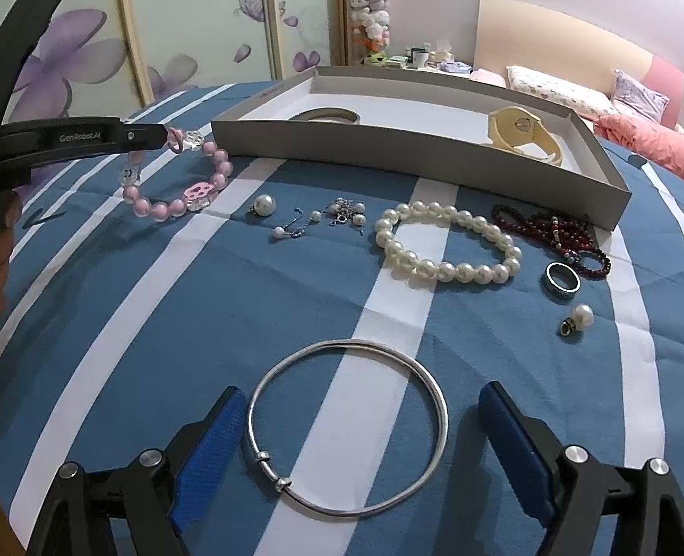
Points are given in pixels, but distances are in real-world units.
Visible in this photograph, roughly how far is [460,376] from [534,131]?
0.23m

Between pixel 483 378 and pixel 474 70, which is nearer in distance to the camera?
pixel 483 378

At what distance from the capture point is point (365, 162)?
22.4cm

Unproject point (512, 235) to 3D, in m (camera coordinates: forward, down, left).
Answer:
(0.175, -0.027, -0.100)

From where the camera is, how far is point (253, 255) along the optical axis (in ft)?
0.57

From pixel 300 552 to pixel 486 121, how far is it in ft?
1.25

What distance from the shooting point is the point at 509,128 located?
23.4 centimetres

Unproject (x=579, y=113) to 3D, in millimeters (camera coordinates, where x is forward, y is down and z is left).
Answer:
(1215, -892, -1204)

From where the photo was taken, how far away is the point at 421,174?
0.701 ft

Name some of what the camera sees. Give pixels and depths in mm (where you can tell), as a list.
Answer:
- metal ring (561, 281)
- single pearl charm (576, 318): 124 mm
- thin silver hoop bangle (345, 428)
- white pearl bracelet (446, 242)

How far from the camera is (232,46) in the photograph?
1072mm

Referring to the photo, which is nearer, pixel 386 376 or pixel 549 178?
pixel 386 376

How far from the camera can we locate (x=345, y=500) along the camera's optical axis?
9.1 cm

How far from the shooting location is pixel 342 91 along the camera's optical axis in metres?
0.36

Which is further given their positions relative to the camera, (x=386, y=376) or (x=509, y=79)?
(x=509, y=79)

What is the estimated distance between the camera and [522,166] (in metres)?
0.18

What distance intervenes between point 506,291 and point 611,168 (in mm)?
165

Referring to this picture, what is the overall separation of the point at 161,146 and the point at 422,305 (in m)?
0.20
